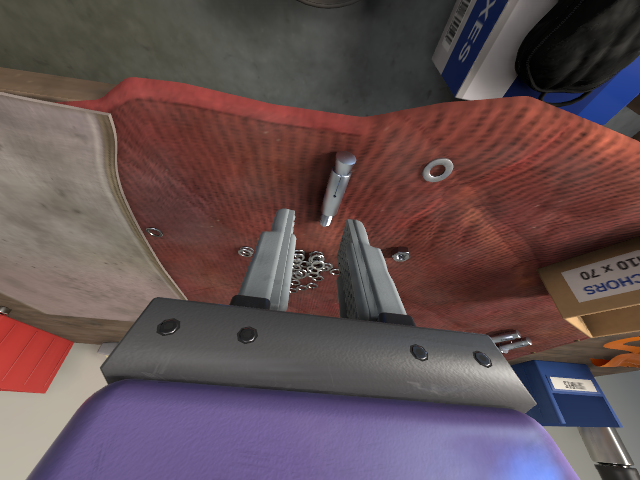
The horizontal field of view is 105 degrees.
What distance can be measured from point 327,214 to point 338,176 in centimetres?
3.8

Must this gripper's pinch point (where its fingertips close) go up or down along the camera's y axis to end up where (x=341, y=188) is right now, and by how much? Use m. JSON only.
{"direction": "up", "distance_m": 0.033}

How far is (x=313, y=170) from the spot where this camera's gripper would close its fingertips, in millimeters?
54

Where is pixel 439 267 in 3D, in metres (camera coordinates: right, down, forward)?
(0.134, 0.031, 0.277)

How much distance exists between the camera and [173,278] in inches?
13.21

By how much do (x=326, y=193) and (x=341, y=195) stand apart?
0.011 meters

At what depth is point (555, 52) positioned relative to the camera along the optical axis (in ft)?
1.237

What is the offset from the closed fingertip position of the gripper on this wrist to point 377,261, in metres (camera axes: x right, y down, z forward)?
(0.028, 0.014, -0.041)

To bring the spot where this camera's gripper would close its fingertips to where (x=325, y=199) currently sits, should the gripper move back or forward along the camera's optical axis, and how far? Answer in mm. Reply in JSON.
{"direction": "forward", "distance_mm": 34}

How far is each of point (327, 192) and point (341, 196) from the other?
0.035 ft

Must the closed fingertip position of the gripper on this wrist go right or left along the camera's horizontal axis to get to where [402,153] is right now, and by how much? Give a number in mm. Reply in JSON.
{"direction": "right", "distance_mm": 57}

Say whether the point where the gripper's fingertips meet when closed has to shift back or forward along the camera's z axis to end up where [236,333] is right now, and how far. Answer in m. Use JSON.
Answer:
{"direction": "back", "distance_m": 0.095}

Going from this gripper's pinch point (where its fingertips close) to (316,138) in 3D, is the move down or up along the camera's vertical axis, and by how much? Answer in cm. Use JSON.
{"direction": "up", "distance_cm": 6.2}

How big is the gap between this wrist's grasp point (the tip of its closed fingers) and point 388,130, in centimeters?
8.0

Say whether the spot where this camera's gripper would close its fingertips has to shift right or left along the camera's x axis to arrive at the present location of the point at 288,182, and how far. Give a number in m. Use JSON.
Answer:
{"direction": "left", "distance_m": 0.023}

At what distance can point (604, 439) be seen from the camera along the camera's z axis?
2.020 ft

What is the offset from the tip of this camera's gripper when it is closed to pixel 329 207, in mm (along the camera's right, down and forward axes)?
(9, -21, 36)

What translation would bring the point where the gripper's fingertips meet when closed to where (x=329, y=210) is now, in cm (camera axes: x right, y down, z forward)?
(0.9, -1.9, 3.9)

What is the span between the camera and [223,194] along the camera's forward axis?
0.669 feet

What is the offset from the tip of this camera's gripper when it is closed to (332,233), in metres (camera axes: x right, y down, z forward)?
(0.014, -0.003, 0.084)
